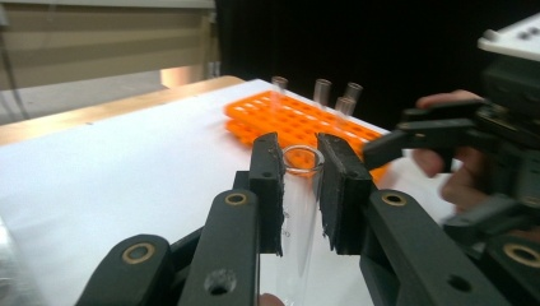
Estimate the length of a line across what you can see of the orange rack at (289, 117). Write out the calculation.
Actual size: about 22.1 cm
Opposite edges: (225, 114), (372, 130)
Apparent size = sqrt((372 - 225)^2 + (130 - 114)^2) = 148 px
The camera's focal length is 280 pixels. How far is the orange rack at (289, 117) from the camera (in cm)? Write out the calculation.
Depth = focal length * actual size / apparent size = 280 * 22.1 / 148 = 41.8 cm
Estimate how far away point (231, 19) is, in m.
1.42
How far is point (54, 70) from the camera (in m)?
1.31
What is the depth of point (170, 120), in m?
0.46
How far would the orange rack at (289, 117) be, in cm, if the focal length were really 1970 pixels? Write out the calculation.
Depth = focal length * actual size / apparent size = 1970 * 22.1 / 148 = 294.2 cm
